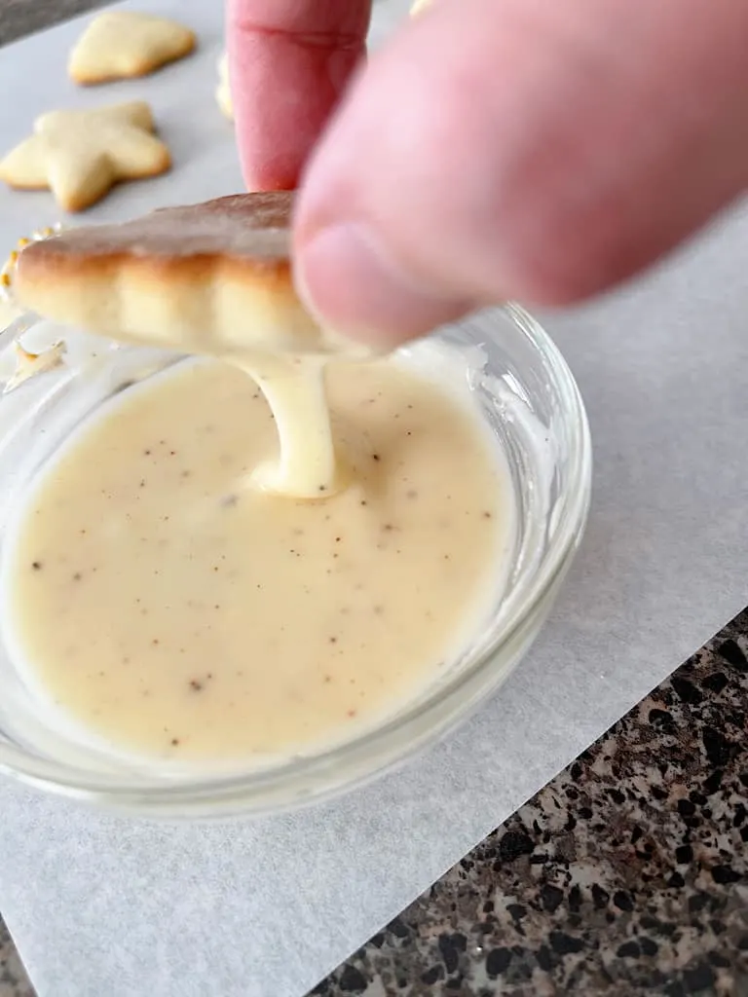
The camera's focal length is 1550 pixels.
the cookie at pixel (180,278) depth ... 244 mm
